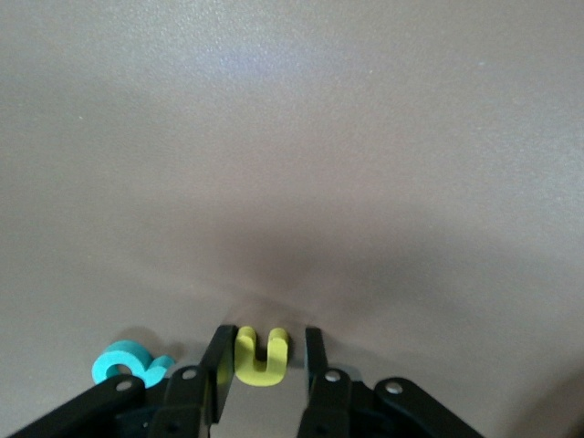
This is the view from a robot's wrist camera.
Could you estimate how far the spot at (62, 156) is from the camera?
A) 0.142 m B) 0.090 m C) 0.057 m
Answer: A) 0.142 m
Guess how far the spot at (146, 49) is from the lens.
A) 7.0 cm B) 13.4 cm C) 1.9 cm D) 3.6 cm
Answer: B) 13.4 cm
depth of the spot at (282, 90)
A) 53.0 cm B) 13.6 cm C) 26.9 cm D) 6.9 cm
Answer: B) 13.6 cm
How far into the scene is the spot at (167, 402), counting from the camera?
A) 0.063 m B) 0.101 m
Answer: B) 0.101 m
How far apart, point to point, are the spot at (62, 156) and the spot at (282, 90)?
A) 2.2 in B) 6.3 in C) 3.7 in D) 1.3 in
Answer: C) 3.7 in
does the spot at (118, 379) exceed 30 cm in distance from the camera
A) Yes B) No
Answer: B) No
